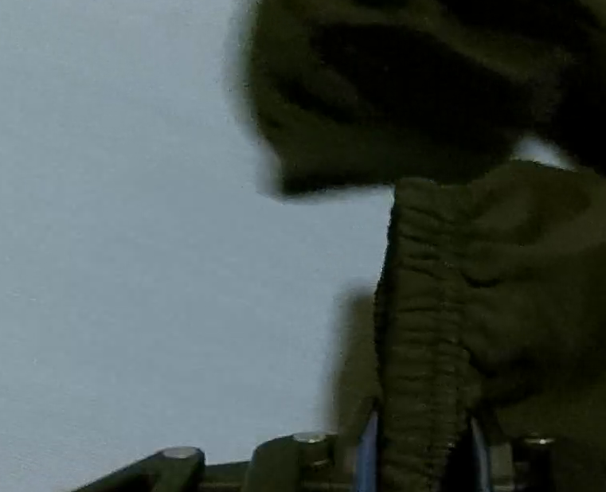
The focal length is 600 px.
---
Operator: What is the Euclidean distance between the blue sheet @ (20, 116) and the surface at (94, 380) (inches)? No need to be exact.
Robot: 5in
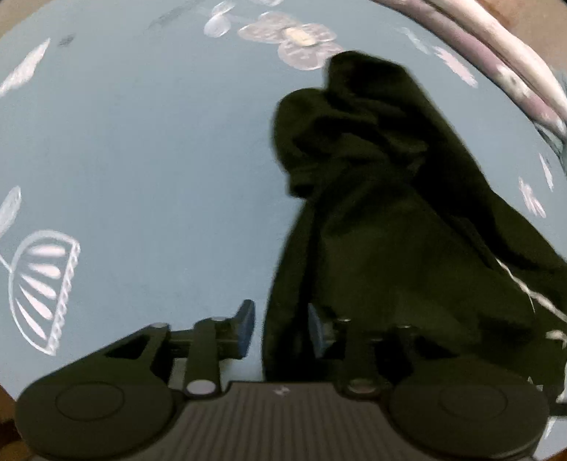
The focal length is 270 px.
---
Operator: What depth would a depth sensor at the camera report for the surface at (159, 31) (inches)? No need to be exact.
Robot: 11in
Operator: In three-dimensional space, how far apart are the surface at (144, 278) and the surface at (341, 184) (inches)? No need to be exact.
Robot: 6in
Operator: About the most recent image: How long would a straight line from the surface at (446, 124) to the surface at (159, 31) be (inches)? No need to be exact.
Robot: 15in
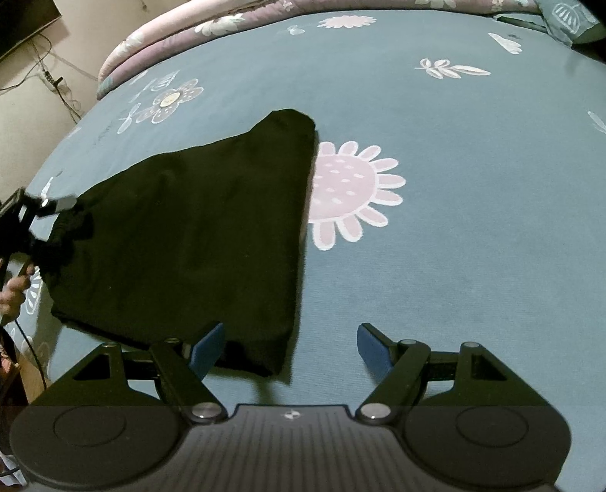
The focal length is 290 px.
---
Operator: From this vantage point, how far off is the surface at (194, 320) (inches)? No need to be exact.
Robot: 7in
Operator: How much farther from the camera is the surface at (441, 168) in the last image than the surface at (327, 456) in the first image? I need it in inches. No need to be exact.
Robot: 5in
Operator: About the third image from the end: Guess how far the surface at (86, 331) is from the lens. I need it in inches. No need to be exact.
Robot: 8in
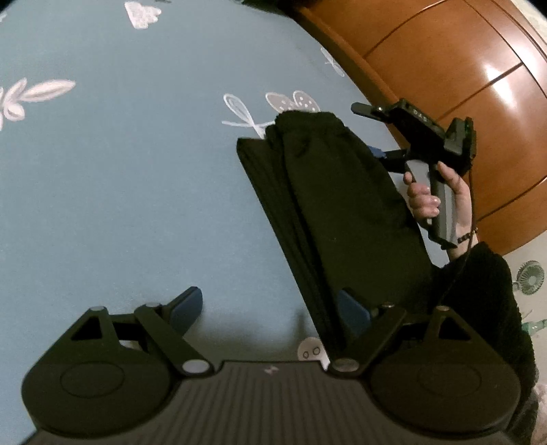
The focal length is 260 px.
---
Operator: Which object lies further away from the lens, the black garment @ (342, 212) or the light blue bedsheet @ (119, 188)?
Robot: The black garment
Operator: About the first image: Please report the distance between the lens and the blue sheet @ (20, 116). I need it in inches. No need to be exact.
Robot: 9in
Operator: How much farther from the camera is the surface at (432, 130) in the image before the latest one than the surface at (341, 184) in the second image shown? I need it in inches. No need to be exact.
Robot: 2in
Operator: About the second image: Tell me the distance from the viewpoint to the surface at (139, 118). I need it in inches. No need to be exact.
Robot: 9in
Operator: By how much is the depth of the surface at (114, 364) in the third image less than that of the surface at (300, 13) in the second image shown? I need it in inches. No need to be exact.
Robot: 13in
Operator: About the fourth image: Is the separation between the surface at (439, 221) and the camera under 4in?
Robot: No
